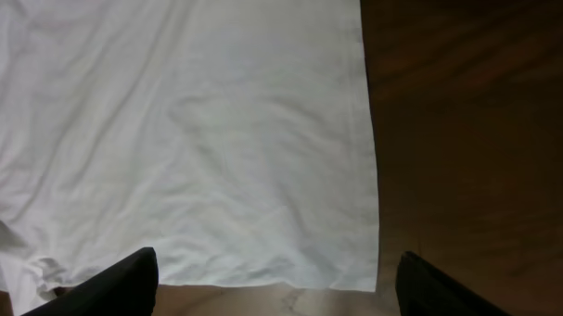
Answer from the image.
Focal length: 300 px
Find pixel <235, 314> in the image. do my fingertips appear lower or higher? Higher
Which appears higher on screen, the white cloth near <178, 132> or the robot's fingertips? The white cloth near <178, 132>
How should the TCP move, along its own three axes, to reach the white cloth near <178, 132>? Left: 4.4 inches, down: 1.4 inches, forward: 9.7 inches
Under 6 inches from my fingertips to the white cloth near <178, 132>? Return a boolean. False
